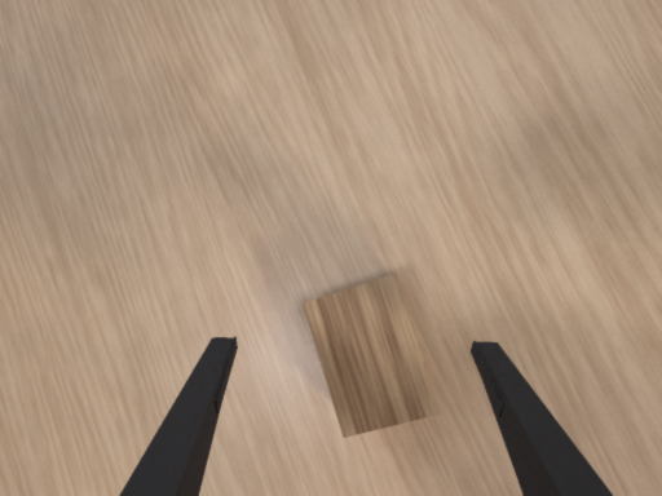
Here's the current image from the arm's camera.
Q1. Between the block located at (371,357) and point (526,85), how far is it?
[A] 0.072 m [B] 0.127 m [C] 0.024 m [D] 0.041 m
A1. B

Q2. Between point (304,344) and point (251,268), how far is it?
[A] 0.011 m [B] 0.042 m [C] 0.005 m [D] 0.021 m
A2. B

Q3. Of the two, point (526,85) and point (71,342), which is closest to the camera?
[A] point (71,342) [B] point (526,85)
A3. B

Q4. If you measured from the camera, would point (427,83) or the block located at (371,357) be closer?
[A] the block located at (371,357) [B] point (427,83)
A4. A

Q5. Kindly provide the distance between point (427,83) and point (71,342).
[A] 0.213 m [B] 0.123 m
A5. A

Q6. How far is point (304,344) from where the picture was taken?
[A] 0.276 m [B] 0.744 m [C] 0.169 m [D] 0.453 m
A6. C

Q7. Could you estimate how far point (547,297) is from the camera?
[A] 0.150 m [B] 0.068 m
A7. A

